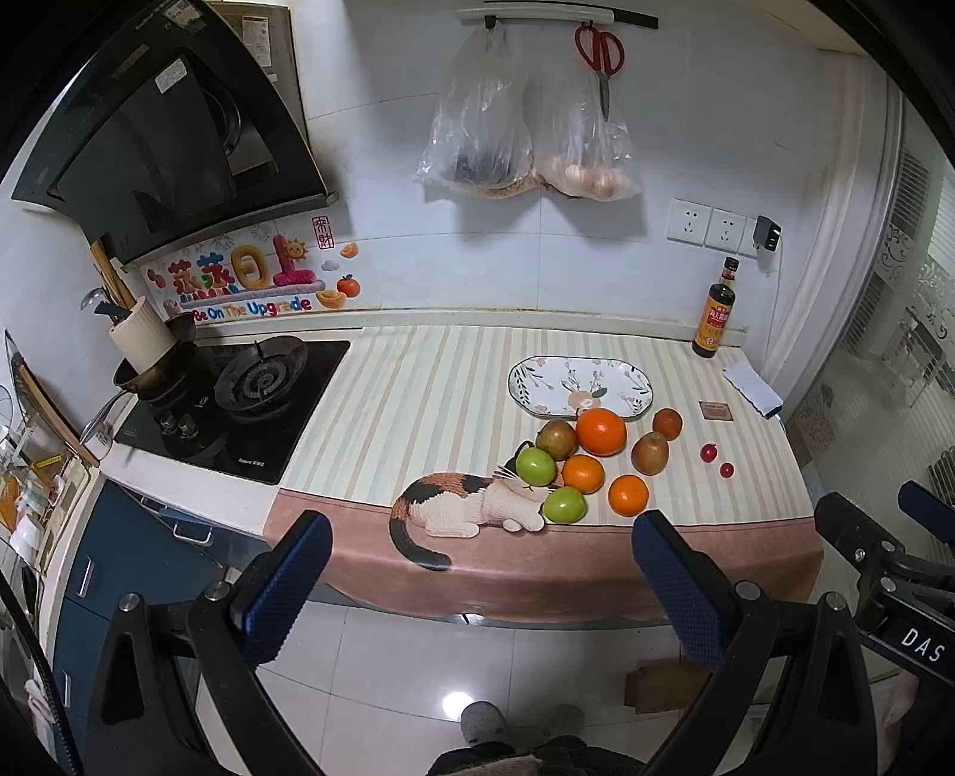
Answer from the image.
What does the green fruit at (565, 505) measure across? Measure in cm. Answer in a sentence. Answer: The span of the green fruit at (565, 505) from edge to edge is 6.2 cm.
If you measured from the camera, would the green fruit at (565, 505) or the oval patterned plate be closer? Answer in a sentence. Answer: Looking at the green fruit at (565, 505) and the oval patterned plate, the camera sits closer to the green fruit.
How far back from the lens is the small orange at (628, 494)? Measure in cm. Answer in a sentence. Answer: From where the picture was taken, the small orange at (628, 494) is about 49.0 cm away.
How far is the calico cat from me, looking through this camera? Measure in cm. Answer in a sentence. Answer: The calico cat has a depth from the camera of 54.7 cm.
